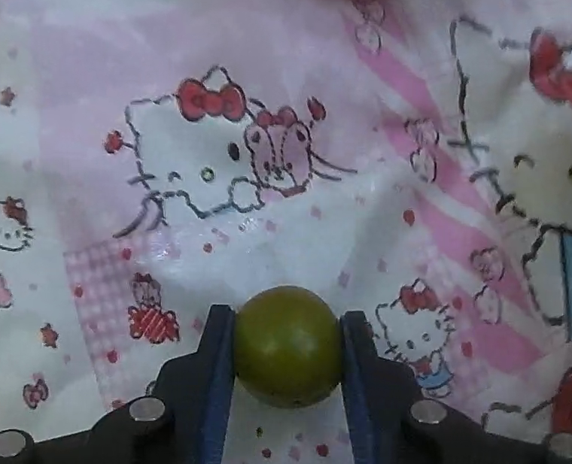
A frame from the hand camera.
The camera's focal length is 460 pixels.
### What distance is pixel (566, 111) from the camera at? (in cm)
about 17.5 cm

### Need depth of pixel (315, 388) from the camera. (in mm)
about 112 mm

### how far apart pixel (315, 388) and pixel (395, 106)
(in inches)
about 4.3 in

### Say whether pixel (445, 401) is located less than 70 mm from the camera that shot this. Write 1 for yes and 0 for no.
0

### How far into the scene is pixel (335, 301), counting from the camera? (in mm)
about 149 mm

